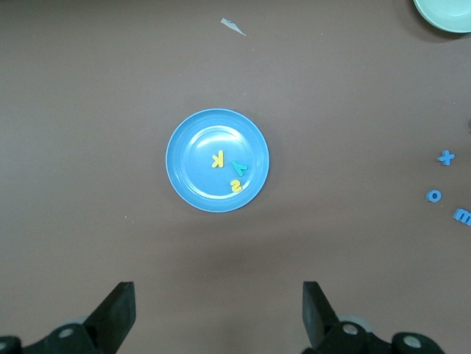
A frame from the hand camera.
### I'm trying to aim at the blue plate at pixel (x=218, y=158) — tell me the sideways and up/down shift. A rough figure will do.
1 inch to the left and 3 inches up.

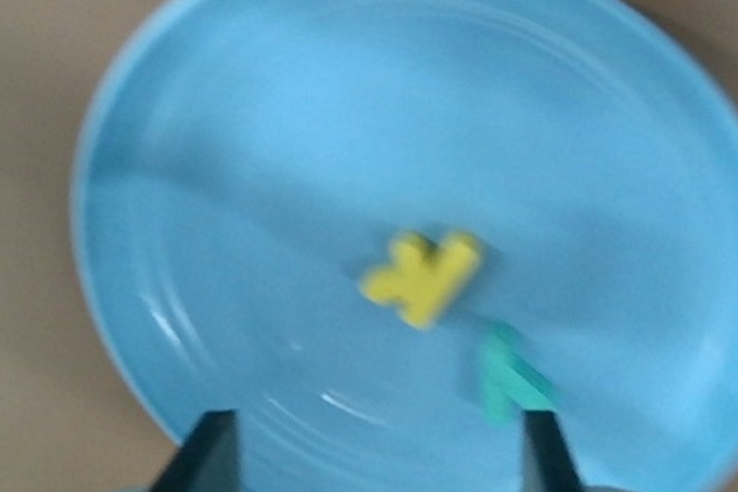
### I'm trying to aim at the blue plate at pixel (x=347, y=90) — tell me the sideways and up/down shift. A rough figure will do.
0 inches to the left and 3 inches up.

